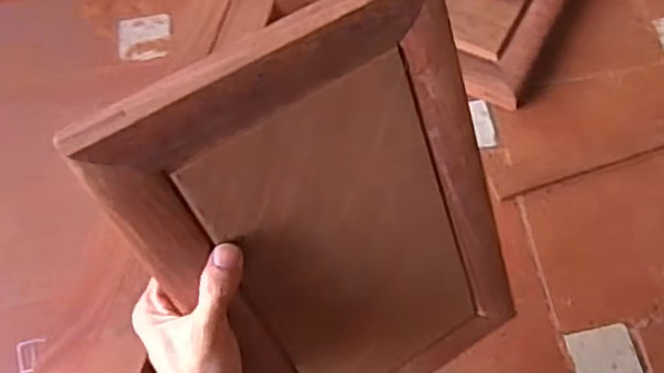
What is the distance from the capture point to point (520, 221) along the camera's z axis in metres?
0.779

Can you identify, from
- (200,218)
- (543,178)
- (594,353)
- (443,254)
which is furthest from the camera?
(543,178)

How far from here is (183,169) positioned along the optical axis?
0.426 meters

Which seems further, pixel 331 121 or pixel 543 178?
pixel 543 178

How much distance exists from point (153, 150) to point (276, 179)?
0.272ft

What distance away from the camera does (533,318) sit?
727mm

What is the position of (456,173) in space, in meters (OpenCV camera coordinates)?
(0.092, -0.009, 0.528)

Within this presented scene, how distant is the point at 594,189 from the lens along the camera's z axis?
2.571ft

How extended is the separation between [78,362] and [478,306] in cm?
37.8

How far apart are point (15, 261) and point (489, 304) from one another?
1.733 feet

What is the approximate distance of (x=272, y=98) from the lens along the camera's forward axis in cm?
42.6

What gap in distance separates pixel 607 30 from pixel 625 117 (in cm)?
13.3

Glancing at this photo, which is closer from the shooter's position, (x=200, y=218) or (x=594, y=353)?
(x=200, y=218)

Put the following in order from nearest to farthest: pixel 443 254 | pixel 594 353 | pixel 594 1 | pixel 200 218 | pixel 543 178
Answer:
pixel 200 218 < pixel 443 254 < pixel 594 353 < pixel 543 178 < pixel 594 1

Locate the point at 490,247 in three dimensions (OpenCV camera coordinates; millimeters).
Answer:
(133, 51, 599)

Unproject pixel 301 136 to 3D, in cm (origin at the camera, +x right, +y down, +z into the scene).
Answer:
(-1.8, -3.1, 45.3)

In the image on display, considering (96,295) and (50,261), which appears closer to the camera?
(96,295)

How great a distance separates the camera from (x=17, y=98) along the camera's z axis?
931 mm

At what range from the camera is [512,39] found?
0.848m

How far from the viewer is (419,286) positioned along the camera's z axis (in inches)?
23.02

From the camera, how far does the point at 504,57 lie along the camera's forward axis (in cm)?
84.2

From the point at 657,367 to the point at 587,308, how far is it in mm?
88

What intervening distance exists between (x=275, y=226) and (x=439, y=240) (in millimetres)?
152
